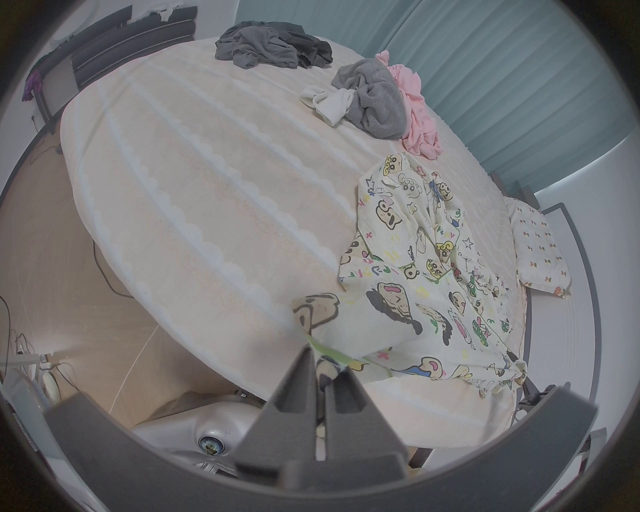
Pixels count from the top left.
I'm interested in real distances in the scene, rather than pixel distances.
[INFO] measured distance pixel (431,126) to pixel (171,220): 577 millimeters
[INFO] closer to camera (pixel (439,149) vs pixel (432,199)): Pixel (432,199)
[INFO] distance from camera to pixel (292,229): 184 millimeters
[INFO] depth excess of pixel (431,126) over pixel (171,220): 201 millimeters
[INFO] greater camera distance (pixel (330,198), pixel (242,342)): Pixel (330,198)
